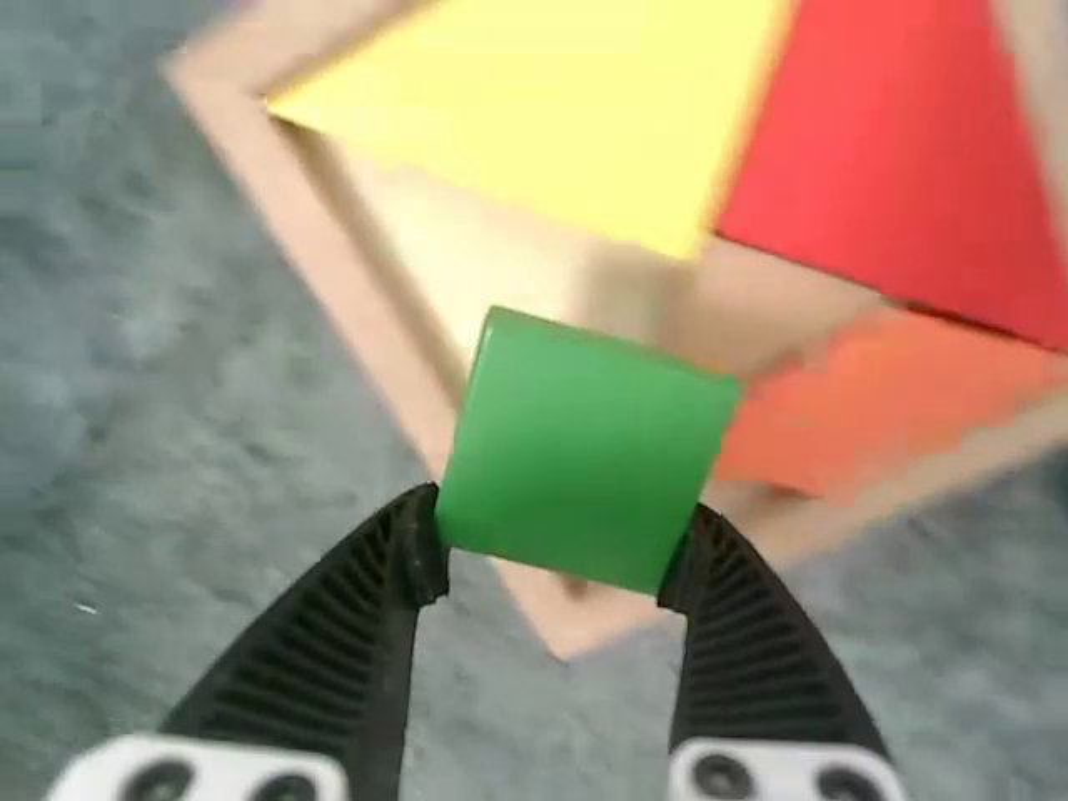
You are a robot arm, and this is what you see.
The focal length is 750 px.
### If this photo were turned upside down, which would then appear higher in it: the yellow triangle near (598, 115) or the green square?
The green square

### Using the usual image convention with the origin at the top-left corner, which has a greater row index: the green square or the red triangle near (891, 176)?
The green square

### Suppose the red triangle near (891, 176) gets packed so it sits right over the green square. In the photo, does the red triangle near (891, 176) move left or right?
Left

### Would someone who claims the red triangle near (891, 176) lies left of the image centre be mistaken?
Yes

